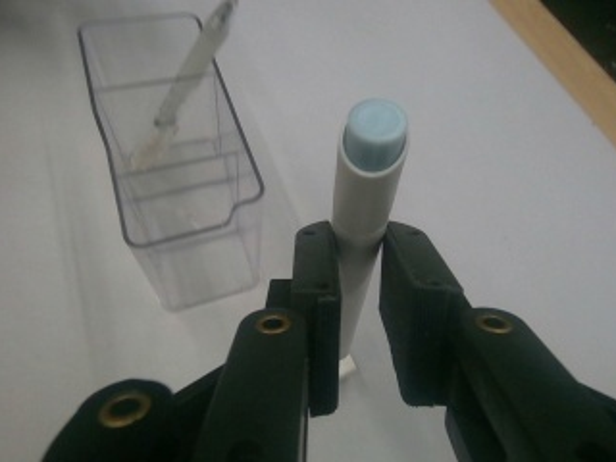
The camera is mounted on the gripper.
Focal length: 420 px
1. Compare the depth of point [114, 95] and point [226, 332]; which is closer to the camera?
point [114, 95]
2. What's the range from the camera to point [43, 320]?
238 millimetres
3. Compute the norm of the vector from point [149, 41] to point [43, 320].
167 millimetres
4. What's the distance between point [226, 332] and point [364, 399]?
90 millimetres
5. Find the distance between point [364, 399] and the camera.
241 millimetres
